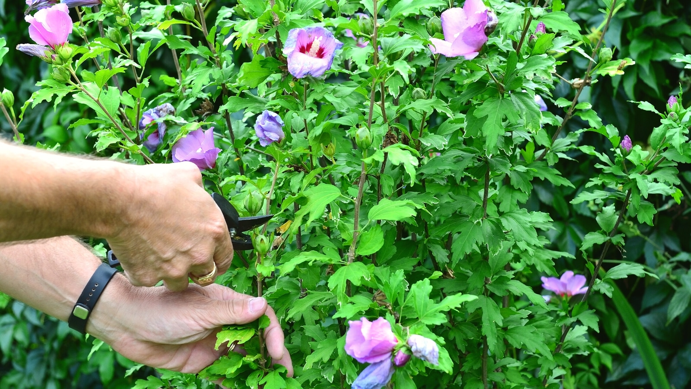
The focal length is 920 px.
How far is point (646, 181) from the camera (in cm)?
98.2
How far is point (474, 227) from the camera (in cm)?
91.9
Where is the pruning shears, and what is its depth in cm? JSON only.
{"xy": [232, 226], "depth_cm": 87.3}
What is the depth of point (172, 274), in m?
0.847
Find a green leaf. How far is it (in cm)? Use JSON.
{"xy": [627, 271], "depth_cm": 106.8}
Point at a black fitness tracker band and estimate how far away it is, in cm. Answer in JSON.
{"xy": [90, 298], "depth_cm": 97.3}
